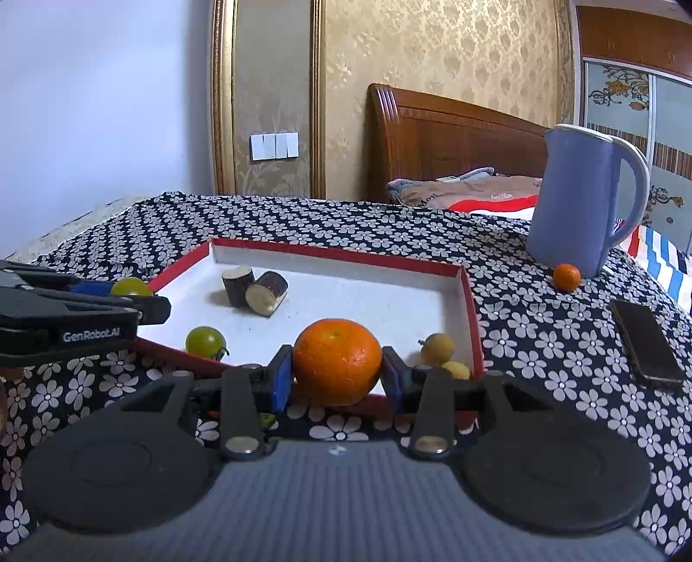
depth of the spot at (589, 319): 293 millimetres
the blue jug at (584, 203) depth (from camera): 380 millimetres
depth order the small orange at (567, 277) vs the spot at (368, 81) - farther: The spot at (368, 81)
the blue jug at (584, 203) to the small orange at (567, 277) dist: 131 millimetres
